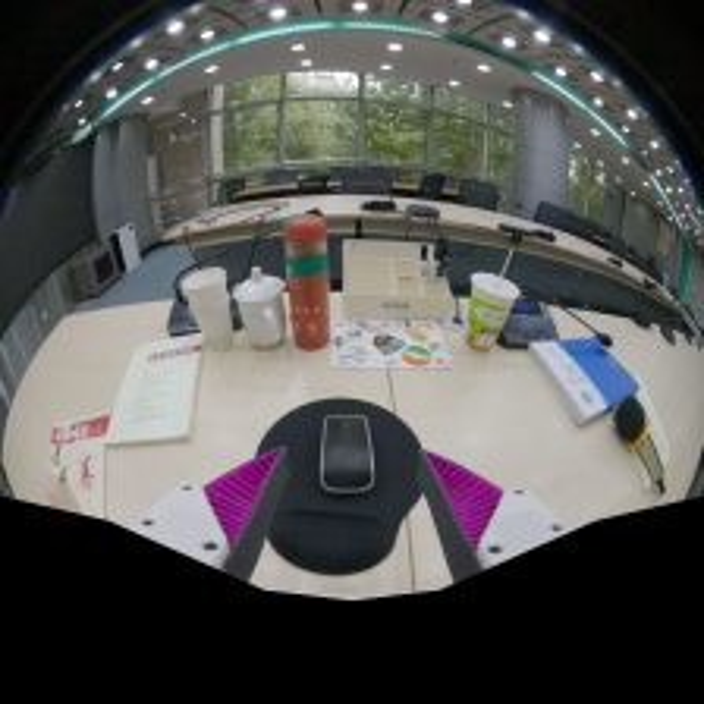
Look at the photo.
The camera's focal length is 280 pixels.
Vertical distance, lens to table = 31.0 cm
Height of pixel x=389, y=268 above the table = 8.2 cm
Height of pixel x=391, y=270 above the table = 7.9 cm
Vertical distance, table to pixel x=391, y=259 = 9.4 cm
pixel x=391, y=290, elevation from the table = 5.4 cm
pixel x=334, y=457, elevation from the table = 2.0 cm
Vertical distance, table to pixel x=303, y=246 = 18.8 cm
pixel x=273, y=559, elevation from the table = 0.0 cm
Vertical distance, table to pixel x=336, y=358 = 0.0 cm
